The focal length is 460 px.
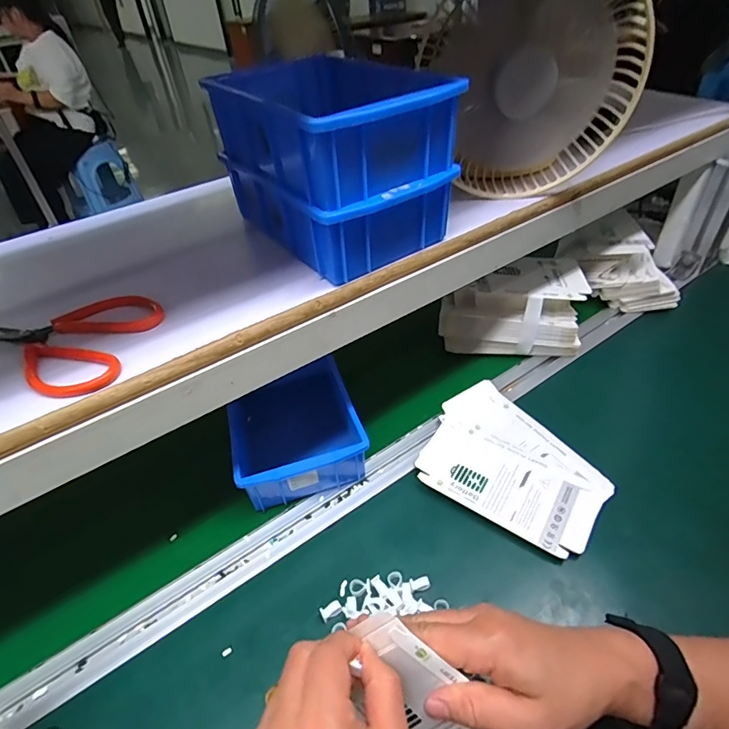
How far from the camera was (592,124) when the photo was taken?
1.467 ft

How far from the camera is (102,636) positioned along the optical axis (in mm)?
400

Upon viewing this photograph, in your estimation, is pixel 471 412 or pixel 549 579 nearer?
pixel 549 579

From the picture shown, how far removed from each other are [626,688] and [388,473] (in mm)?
268

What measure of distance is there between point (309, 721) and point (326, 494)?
261 millimetres

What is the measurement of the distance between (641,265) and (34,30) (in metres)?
2.671

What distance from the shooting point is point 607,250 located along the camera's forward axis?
0.651 m

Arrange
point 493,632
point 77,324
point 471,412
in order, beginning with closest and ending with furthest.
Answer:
point 493,632 → point 77,324 → point 471,412

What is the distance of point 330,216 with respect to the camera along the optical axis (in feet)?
1.056

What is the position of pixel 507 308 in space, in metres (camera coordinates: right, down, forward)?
(0.184, -0.072, 0.594)

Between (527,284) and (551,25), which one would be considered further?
(527,284)

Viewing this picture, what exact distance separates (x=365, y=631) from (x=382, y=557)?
0.448 ft

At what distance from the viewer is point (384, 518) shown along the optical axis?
1.498 feet

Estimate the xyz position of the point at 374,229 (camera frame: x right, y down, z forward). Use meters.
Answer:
(0.007, -0.103, 0.352)

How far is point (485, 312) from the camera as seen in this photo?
60.8 centimetres

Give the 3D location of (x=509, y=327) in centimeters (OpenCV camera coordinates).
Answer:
(18.8, -4.8, 59.7)

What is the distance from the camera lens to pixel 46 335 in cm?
33.4

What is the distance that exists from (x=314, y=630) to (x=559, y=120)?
55.4cm

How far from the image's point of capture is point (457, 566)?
41.3 centimetres

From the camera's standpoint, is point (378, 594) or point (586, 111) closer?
point (378, 594)

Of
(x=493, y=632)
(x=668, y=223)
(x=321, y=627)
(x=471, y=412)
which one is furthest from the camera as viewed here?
(x=668, y=223)

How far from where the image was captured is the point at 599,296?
0.687 m

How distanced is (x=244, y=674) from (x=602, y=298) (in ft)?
2.129
